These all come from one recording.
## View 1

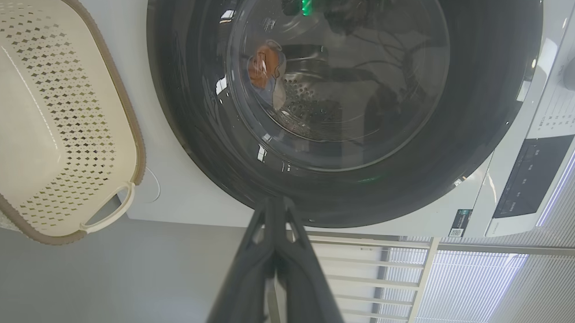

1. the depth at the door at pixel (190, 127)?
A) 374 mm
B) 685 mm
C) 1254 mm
A) 374 mm
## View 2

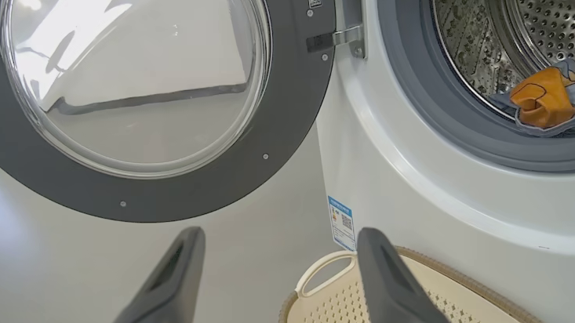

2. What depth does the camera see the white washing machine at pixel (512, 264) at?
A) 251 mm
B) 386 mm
B) 386 mm
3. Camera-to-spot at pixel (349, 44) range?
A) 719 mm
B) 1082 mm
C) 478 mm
C) 478 mm
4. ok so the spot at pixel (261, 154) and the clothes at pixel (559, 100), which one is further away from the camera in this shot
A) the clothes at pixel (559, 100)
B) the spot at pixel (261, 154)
B) the spot at pixel (261, 154)
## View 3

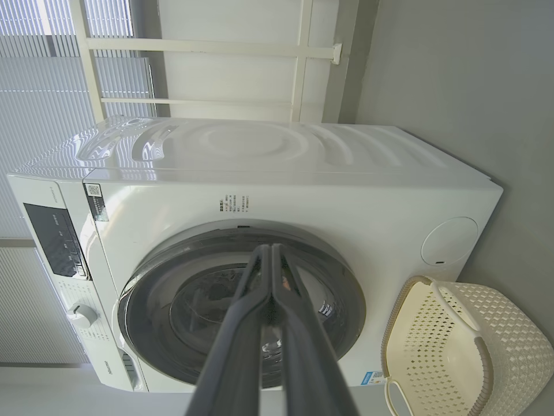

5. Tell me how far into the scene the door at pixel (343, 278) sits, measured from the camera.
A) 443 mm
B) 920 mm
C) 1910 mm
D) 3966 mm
A) 443 mm
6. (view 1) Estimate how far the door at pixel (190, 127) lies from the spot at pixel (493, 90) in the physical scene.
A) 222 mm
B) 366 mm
B) 366 mm
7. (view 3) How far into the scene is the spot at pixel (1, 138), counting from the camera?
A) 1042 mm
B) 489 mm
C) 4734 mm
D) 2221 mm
A) 1042 mm
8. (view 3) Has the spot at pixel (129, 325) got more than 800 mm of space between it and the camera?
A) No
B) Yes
A) No
